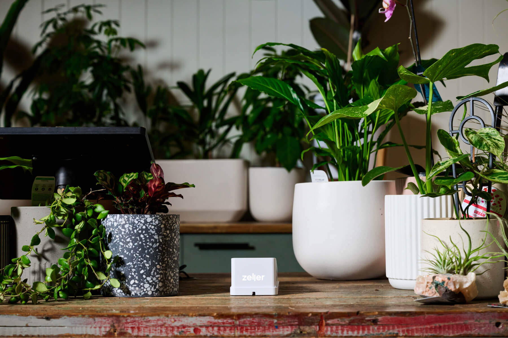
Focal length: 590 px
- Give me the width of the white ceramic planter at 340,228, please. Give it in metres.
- Around 0.196 m, I'd say.
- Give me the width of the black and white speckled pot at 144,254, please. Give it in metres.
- Around 0.139 m, I'd say.
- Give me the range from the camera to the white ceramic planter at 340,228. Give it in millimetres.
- 1169 mm, roughly.
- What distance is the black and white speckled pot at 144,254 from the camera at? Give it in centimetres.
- Approximately 100.1 cm.
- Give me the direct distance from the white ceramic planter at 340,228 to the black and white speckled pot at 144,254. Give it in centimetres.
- My estimate is 39.8 cm.
